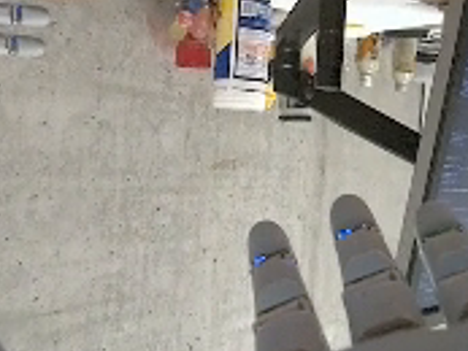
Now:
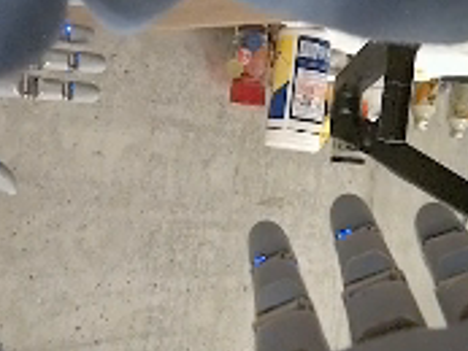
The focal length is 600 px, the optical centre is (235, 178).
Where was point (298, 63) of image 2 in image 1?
[241, 23]
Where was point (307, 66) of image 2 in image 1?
[250, 25]
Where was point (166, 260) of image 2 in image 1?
[121, 227]
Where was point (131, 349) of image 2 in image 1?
[91, 316]
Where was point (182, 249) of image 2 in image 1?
[137, 215]
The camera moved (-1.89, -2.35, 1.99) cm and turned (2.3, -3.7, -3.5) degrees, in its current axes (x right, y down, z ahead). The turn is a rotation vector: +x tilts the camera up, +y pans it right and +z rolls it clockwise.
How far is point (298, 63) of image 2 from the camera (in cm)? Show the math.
Match in image 1: (241, 23)
Lens distortion: small, but non-square pixels can throw off triangulation
Depth by eye ≈ 111.6 cm
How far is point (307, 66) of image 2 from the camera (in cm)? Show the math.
Match in image 1: (250, 25)
Lens distortion: small, but non-square pixels can throw off triangulation
Depth by eye ≈ 111.9 cm
